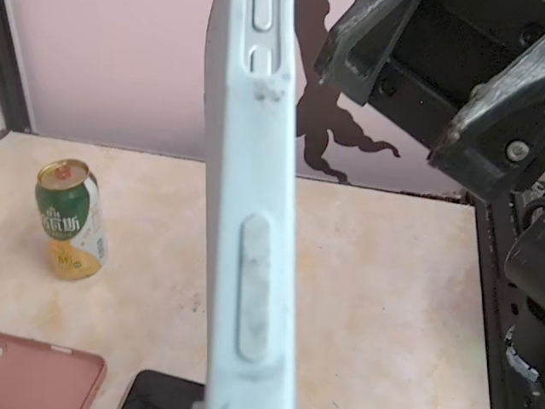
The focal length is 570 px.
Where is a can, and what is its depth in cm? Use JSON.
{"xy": [67, 185], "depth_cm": 59.2}
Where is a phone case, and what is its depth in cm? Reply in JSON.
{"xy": [16, 377], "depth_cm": 53.9}
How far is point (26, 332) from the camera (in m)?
0.587
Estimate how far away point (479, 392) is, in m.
0.523
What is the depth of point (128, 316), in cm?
60.2
